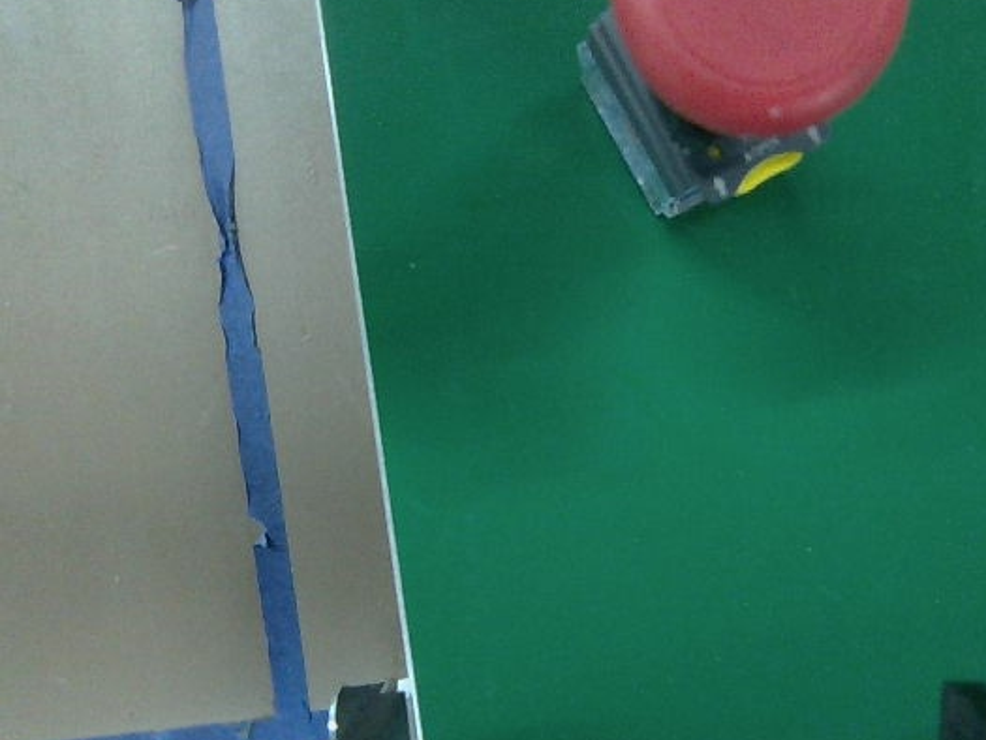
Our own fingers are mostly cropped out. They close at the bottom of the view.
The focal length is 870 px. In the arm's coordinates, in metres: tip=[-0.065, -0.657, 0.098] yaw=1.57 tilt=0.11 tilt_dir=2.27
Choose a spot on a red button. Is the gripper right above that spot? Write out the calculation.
Red button: pixel (757, 36)
Where the gripper would land: (649, 655)
Gap right in the image ≈ 0.007 m
Gap up in the image ≈ 0.105 m
Image right, in the arm's axes = (cos(yaw), sin(yaw)) = (cos(1.57), sin(1.57)) = (0.001, 1.000)
Image up, in the arm's axes = (-sin(yaw), cos(yaw)) = (-1.000, 0.001)
Move = gap right × image right + gap up × image up = 0.007 × (0.001, 1.000) + 0.105 × (-1.000, 0.001) = (-0.105, 0.007) m
Goal = tip + move = (-0.065, -0.657) + (-0.105, 0.007) = (-0.170, -0.650) m
Length of the move = √((-0.105)² + 0.007²) = 0.105 m
Lined up (within 0.02 m)? 0.105 ≥ 0.02, so no
